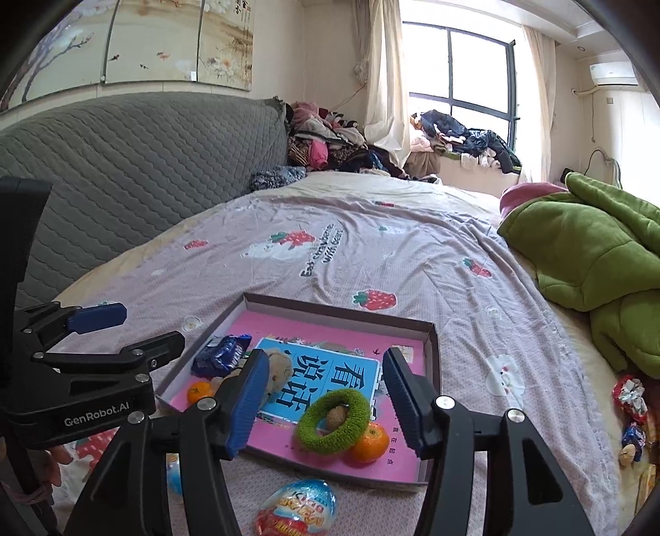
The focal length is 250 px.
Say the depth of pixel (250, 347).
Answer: Depth: 33.6 cm.
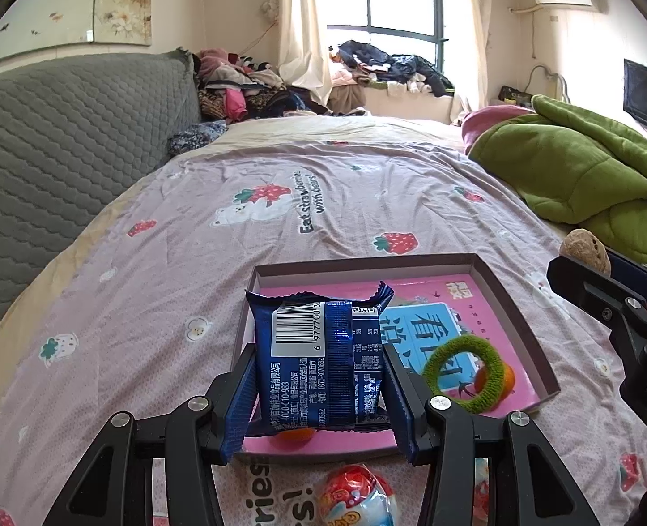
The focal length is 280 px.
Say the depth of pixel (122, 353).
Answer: Depth: 24.9 cm.
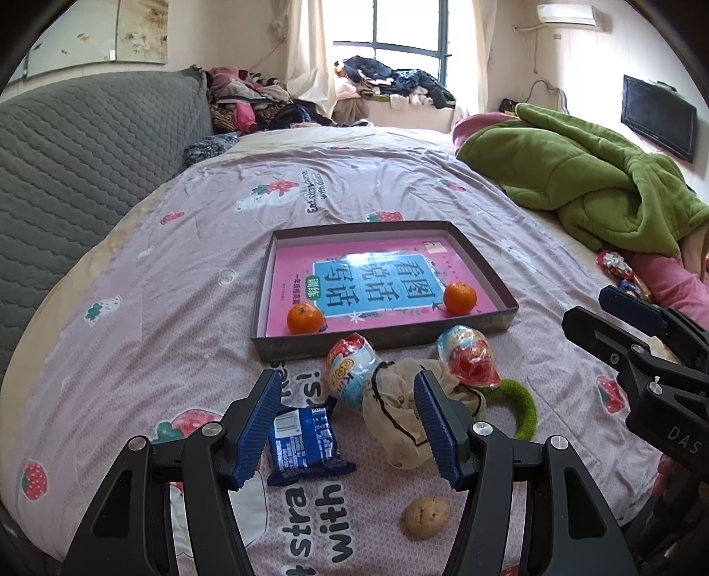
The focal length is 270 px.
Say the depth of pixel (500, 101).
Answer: Depth: 210.8 cm.
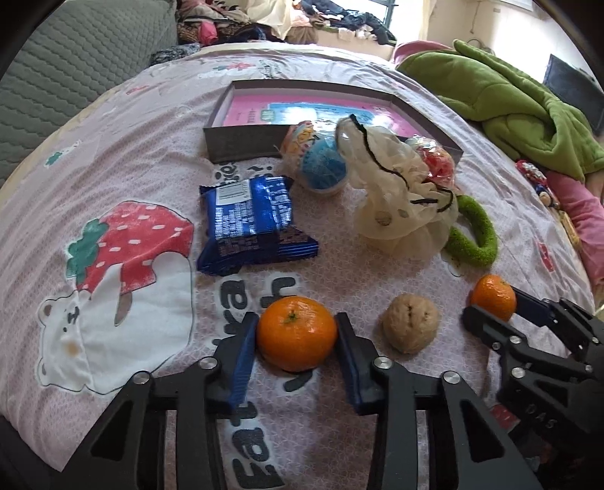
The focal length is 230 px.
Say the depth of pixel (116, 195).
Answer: Depth: 15.9 cm.
